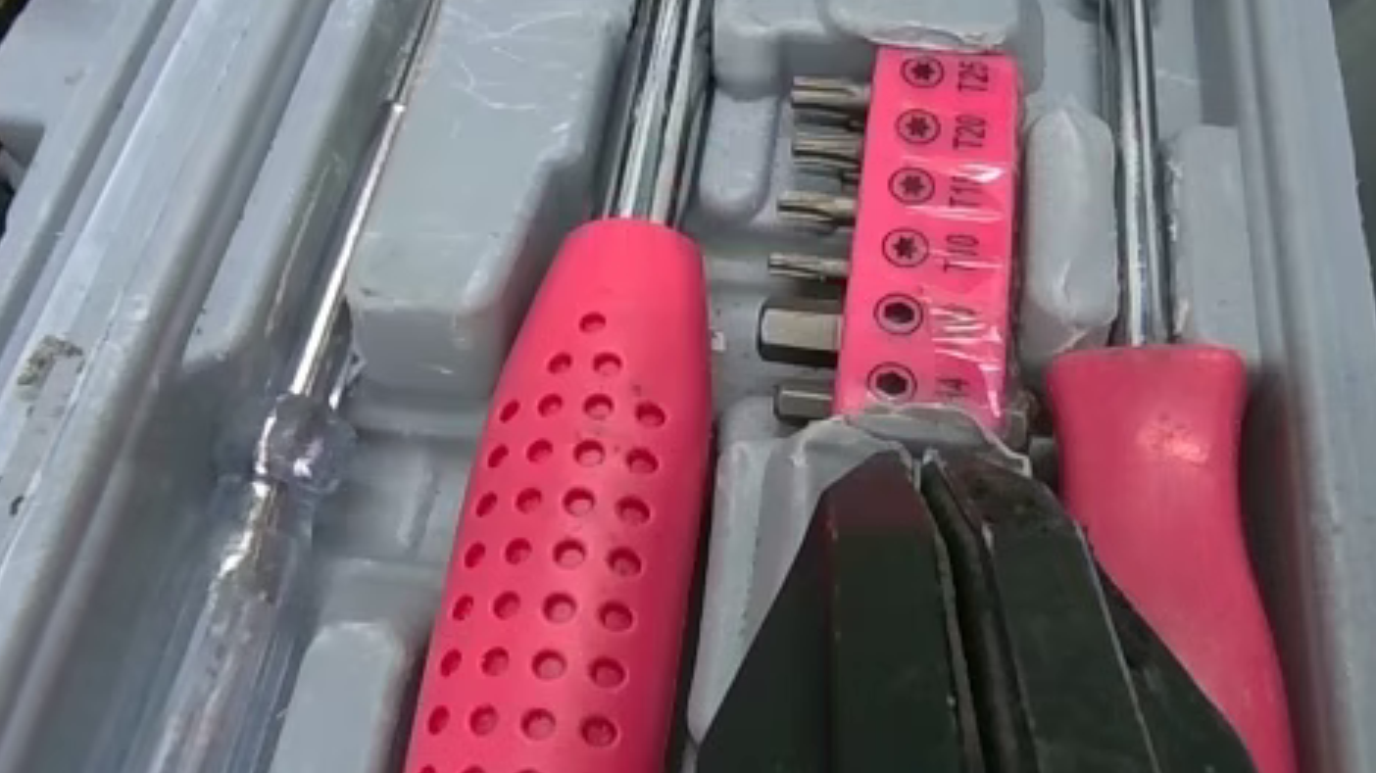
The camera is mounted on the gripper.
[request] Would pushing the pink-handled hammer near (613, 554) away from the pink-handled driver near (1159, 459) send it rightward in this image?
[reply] no
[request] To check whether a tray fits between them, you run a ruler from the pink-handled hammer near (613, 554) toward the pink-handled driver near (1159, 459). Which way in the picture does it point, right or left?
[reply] right
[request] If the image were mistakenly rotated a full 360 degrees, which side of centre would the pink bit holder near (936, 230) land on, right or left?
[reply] right
